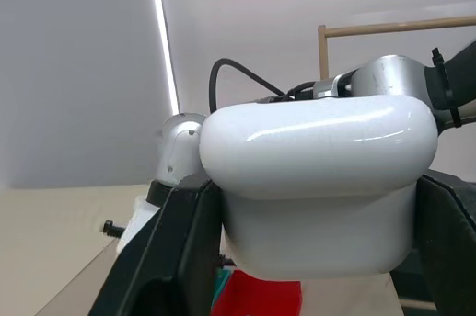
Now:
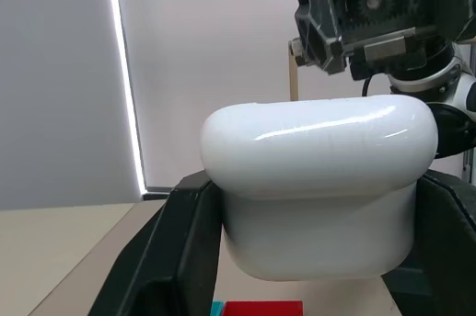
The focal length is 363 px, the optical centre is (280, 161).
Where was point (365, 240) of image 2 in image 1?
moved
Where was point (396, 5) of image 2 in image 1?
moved
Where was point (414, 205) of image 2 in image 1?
on the gripper
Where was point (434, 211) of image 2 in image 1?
on the gripper
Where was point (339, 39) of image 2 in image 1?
moved
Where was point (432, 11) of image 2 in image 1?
moved
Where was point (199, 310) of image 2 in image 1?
on the gripper
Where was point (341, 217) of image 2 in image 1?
moved
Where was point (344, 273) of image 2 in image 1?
on the gripper
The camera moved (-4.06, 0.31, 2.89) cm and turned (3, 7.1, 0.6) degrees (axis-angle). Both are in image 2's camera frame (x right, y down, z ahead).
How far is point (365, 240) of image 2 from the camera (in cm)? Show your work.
Match in image 1: it moved, so can't triangulate
Depth by eye ≈ 9.0 cm
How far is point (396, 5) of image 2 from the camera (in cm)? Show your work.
Match in image 1: it moved, so can't triangulate
Depth by eye ≈ 15.2 cm
